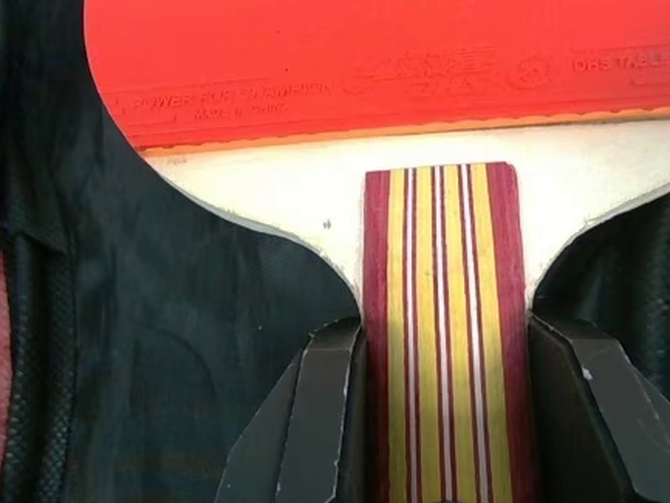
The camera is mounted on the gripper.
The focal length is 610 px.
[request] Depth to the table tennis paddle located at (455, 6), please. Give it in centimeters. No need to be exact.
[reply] 11 cm
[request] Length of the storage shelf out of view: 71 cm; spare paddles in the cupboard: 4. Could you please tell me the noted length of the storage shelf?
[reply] 71 cm
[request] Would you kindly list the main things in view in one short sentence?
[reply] A table tennis paddle with red rubber and a striped handle, two dark gripper fingers and some dark fabric are in view.
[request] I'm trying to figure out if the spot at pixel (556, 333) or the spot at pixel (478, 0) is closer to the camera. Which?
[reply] the spot at pixel (556, 333)
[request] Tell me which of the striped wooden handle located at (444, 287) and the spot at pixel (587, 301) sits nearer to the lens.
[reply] the striped wooden handle located at (444, 287)
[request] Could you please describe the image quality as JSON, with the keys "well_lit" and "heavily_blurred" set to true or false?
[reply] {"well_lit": true, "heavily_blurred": false}
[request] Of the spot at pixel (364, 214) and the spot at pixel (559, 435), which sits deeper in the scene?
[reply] the spot at pixel (364, 214)
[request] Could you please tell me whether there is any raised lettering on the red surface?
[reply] Yes, there is.
